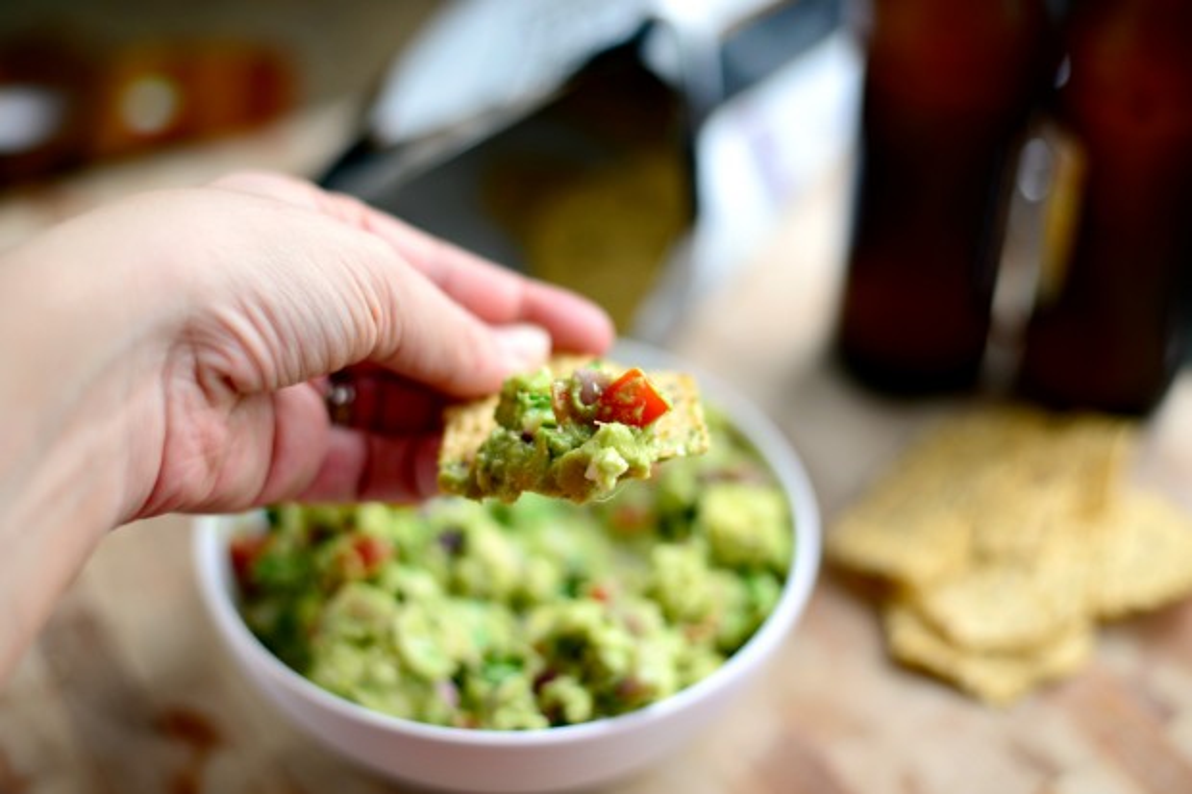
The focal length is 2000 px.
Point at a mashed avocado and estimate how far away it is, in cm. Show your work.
Position in the image: (525, 593)
Edges: (248, 623), (787, 562)
Size in the image = √((787 − 248)² + (623 − 562)²) = 542 px
True size ≈ 12.5 cm
Distance from the camera = focal length × true size ÷ size in the image = 2000 × 12.5 ÷ 542 = 46.1 cm
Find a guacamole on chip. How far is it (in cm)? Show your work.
Position in the image: (570, 431)
Edges: (441, 456), (700, 406)
Size in the image = √((700 − 441)² + (456 − 406)²) = 264 px
True size ≈ 5.2 cm
Distance from the camera = focal length × true size ÷ size in the image = 2000 × 5.2 ÷ 264 = 39.4 cm
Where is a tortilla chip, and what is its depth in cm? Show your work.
Position in the image: (987, 664)
Edges: (891, 646), (1083, 666)
Size in the image = √((1083 − 891)² + (666 − 646)²) = 193 px
True size ≈ 4.8 cm
Distance from the camera = focal length × true size ÷ size in the image = 2000 × 4.8 ÷ 193 = 49.7 cm
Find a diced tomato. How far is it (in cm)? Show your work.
Position in the image: (631, 400)
Edges: (600, 402), (666, 400)
Size in the image = √((666 − 600)² + (402 − 400)²) = 66 px
True size ≈ 1.3 cm
Distance from the camera = focal length × true size ÷ size in the image = 2000 × 1.3 ÷ 66 = 39.4 cm
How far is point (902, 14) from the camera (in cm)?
50.8
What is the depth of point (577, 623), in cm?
44.2
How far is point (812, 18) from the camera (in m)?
0.592
